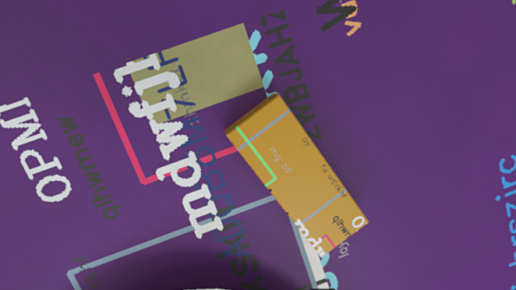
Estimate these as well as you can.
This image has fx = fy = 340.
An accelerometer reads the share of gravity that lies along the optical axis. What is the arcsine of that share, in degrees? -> around 76 degrees
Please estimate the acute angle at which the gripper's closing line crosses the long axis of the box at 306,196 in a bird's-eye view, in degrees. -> around 56 degrees
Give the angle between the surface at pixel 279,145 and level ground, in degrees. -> around 0 degrees
